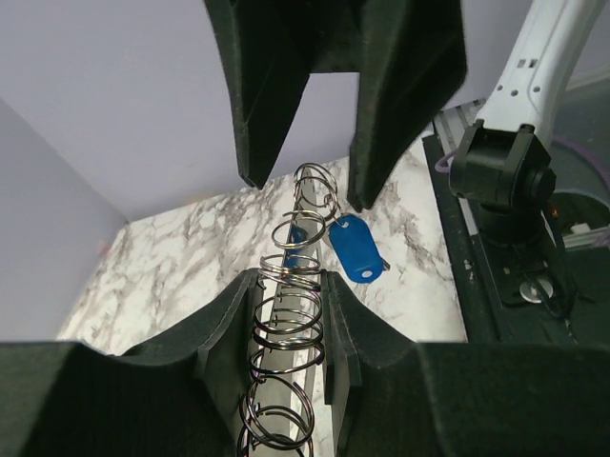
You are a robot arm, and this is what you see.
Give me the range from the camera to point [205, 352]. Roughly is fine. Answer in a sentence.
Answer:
Its depth is about 7 cm.
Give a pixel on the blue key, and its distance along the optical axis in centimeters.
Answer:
[355, 248], 19 cm
